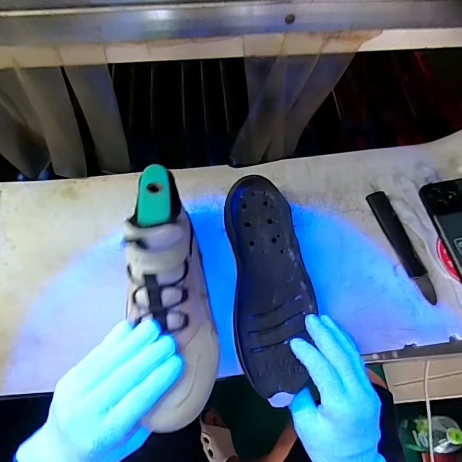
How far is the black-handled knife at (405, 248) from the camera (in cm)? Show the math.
Edge pixels: (373, 192), (433, 305)
Actual span parallel to the image plane ≈ 17.3 cm
Span in the image = √((433 - 373)² + (305 - 192)²) = 128 px
Focal length ≈ 370 px
Depth = focal length · actual span / span in the image = 370 · 17.3 / 128 = 50.0 cm
